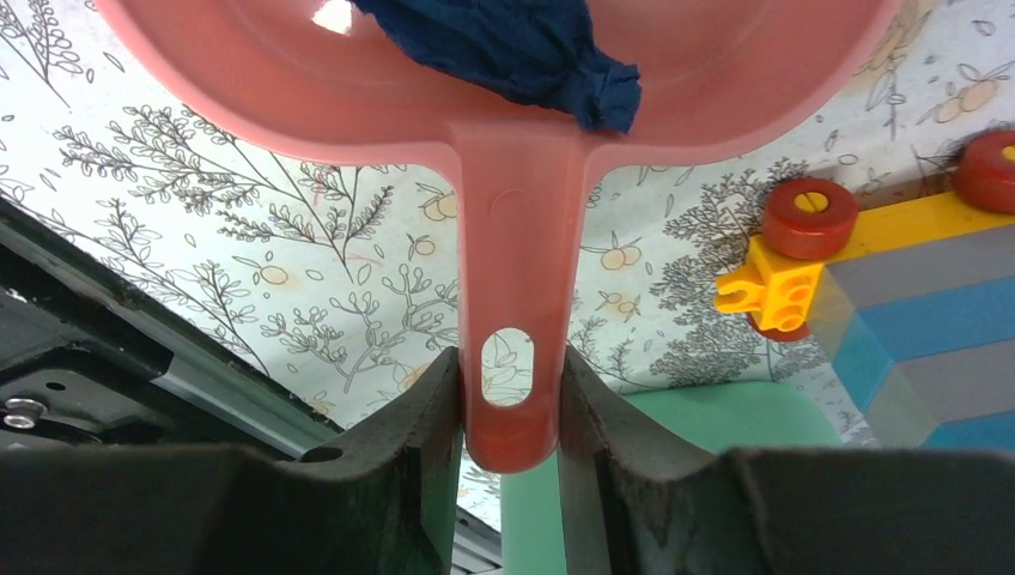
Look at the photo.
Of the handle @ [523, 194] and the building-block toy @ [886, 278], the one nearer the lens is the handle.
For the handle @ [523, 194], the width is 1 in.
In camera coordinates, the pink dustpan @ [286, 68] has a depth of 4 in.
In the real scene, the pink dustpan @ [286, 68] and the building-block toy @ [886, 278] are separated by 7 in, point to point.
